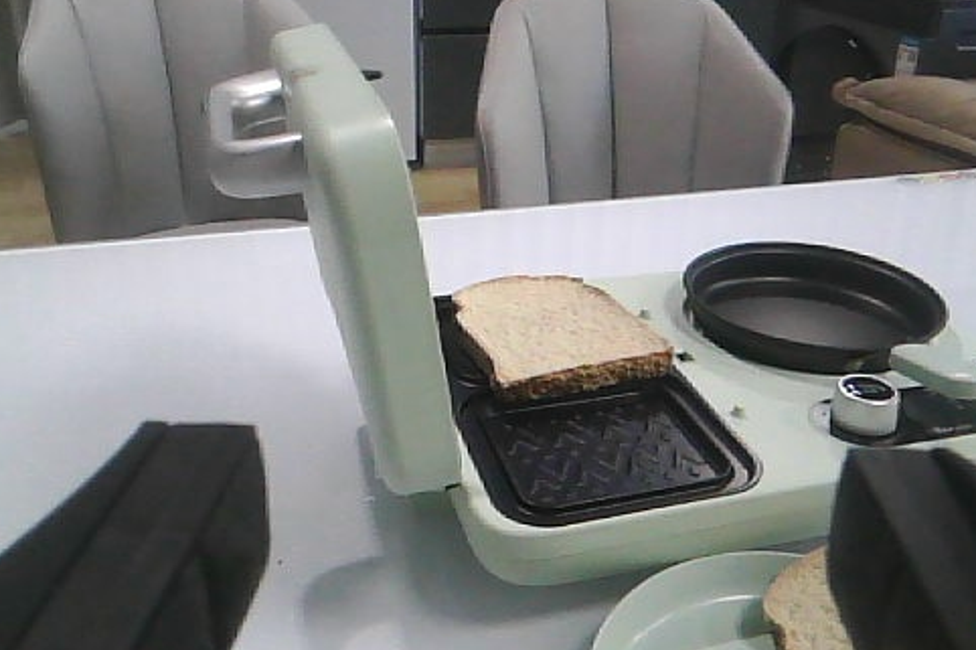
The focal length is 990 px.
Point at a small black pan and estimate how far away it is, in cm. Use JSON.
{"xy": [786, 304], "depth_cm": 67.0}
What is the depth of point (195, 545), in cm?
8.7
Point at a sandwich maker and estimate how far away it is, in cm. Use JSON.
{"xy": [715, 456], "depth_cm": 49.2}
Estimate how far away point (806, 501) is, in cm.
47.8
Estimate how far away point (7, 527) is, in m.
0.52
